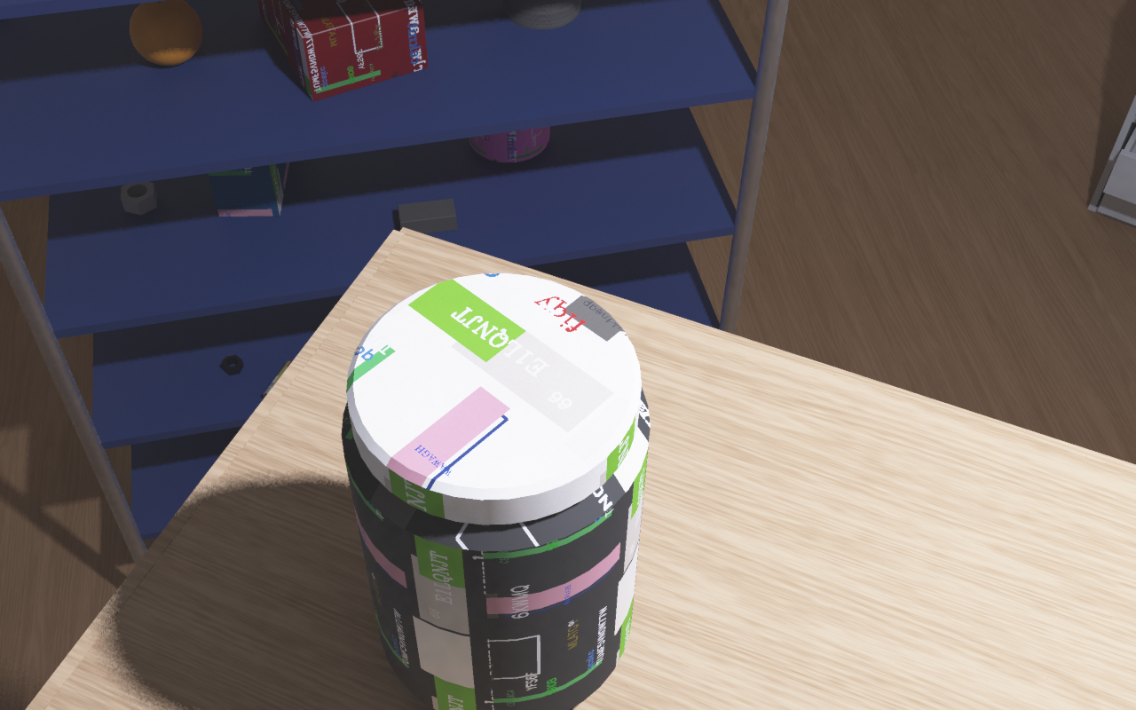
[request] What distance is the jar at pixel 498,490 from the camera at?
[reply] 32.0cm or so.
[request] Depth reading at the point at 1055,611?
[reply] It's roughly 44.4cm from the lens.
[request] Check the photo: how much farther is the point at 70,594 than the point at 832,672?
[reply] Close to 120.8cm.
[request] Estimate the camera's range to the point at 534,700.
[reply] 39.7cm.
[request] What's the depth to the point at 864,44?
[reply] 241.2cm from the camera.
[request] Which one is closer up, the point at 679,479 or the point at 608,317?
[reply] That's the point at 608,317.
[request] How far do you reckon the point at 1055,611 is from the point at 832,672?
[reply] Roughly 8.2cm in a straight line.
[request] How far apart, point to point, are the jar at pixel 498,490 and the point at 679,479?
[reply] Estimated: 16.9cm.
